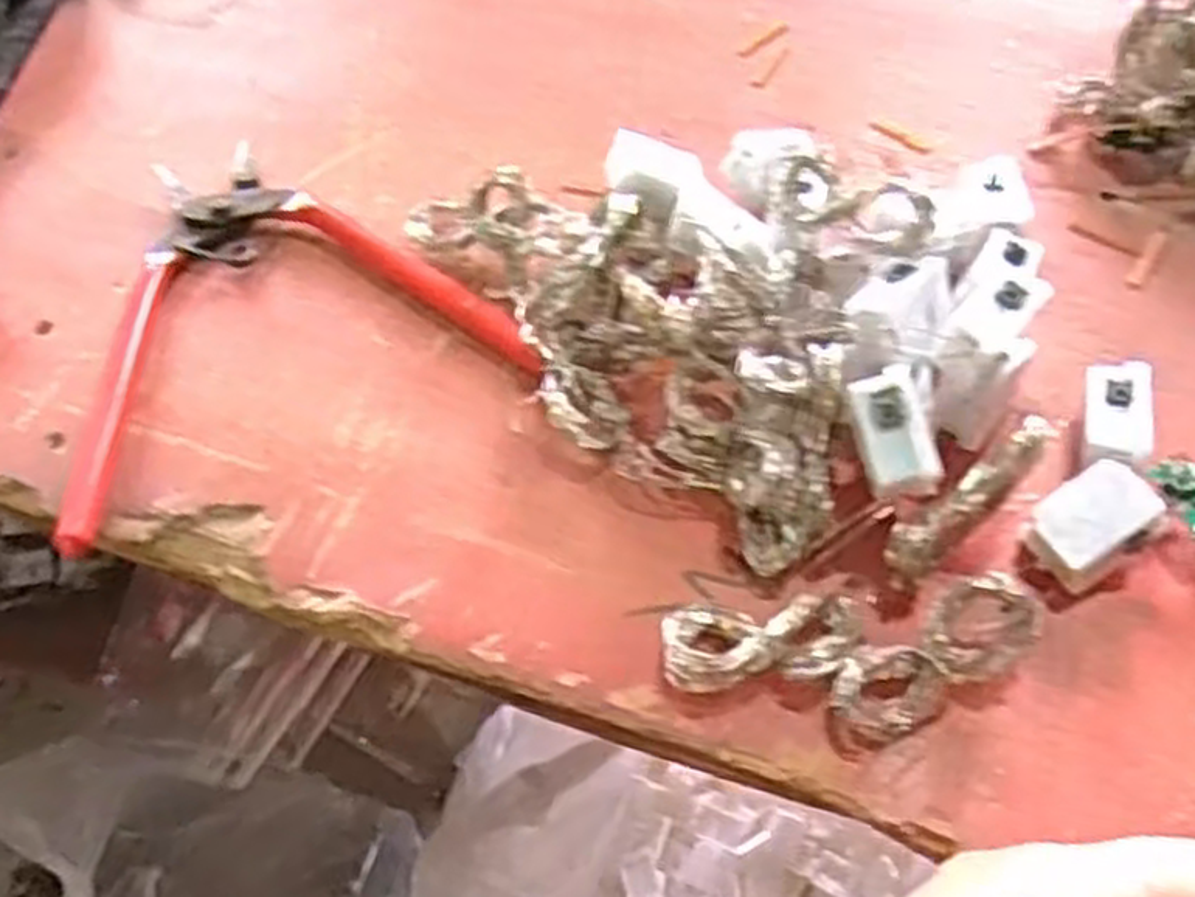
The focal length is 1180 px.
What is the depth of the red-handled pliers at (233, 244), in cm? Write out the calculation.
Edges: (52, 541), (533, 348)
Physical span across the line of sight ≈ 15.1 cm
Apparent span = √((533 − 52)² + (541 − 348)²) = 518 px
Distance = focal length × physical span / apparent span = 1180 × 15.1 / 518 = 34.4 cm
